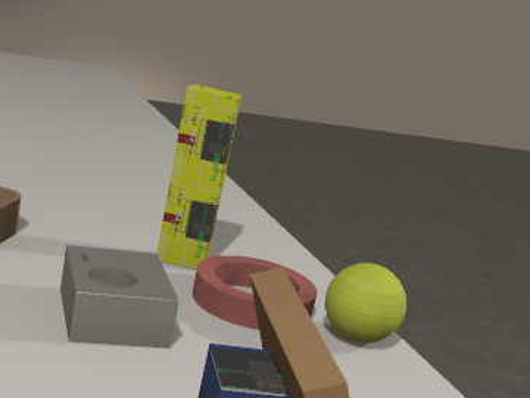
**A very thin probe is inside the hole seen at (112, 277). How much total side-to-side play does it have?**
3.8 cm

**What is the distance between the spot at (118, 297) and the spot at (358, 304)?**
19.7 cm

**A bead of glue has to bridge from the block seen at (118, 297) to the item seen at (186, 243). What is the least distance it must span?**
8.7 cm

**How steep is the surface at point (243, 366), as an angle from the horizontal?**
0 deg

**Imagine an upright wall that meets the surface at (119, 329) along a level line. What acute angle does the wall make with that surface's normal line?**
90 deg

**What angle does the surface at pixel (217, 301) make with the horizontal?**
90 deg

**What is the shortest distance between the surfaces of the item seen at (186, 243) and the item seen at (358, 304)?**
12.8 cm

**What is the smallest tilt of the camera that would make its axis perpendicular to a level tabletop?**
75 deg

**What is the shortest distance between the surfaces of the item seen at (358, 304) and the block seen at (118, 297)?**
13.8 cm

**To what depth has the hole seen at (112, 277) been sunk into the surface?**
0.9 cm

